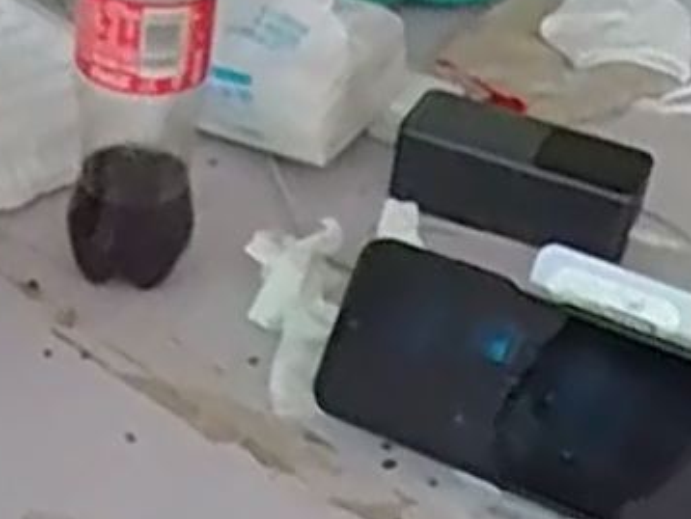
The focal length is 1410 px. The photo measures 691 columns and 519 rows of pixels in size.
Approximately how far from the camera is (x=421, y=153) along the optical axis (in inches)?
29.09

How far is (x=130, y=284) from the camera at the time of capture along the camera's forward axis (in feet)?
2.229

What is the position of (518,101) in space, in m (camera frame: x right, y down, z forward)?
(0.103, -0.095, 0.849)

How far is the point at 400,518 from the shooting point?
595mm

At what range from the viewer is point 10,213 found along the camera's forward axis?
0.710m

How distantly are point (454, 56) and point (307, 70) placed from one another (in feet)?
0.527

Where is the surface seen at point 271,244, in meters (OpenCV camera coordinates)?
(-0.036, -0.007, 0.674)

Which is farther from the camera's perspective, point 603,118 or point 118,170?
point 603,118

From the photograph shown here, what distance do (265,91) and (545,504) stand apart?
0.266 metres

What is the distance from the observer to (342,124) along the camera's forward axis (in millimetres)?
761

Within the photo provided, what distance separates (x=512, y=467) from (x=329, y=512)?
0.082 meters

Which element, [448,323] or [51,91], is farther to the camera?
[51,91]

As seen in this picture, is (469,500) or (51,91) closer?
(469,500)

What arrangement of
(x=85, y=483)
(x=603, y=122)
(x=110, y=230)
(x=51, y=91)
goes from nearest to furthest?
1. (x=85, y=483)
2. (x=110, y=230)
3. (x=51, y=91)
4. (x=603, y=122)

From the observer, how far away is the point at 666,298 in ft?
1.952

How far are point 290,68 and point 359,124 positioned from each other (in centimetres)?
5.5

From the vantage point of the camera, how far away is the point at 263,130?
0.750 metres

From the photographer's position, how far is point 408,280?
60.4 centimetres

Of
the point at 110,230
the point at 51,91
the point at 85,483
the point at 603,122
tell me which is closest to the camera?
the point at 85,483

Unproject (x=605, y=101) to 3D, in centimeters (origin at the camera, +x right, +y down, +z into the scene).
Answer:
(15.7, -9.6, 86.1)

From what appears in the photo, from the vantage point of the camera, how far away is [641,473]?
59.9cm

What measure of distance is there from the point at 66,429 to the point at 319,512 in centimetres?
11.3

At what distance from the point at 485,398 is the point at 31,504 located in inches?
7.63
